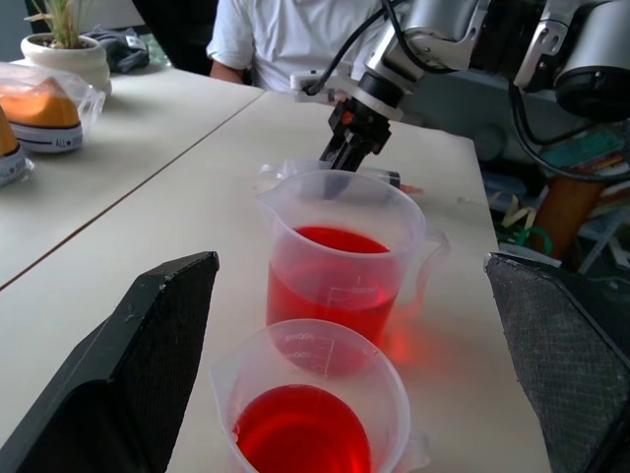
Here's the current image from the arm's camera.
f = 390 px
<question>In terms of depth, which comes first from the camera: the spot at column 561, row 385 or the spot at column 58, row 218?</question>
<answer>Between the spot at column 561, row 385 and the spot at column 58, row 218, the lens is nearest to the spot at column 561, row 385.</answer>
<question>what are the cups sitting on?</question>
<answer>a white tabletop</answer>
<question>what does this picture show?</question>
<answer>a gripper's view of two plastic measuring cups of red liquid on a white table, with another robot arm and a person in the background.</answer>
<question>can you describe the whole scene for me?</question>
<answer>two clear plastic measuring cups with red liquid in them stand on a white table, between the dark fingers of a gripper. behind them is a robot arm with a black gripper, and someone in a white shirt is at the far side of the table. there's also a potted plant and some orange items in clear plastic over on the left.</answer>
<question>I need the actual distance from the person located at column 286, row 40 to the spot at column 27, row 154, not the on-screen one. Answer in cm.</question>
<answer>As the crow flies, the person located at column 286, row 40 to the spot at column 27, row 154 is 63.8 centimeters.</answer>
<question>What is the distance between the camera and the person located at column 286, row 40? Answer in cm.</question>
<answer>In camera coordinates, the person located at column 286, row 40 has a depth of 87.4 centimeters.</answer>
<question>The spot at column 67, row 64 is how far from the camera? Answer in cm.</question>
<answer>The range from the camera to the spot at column 67, row 64 is 47.8 centimeters.</answer>
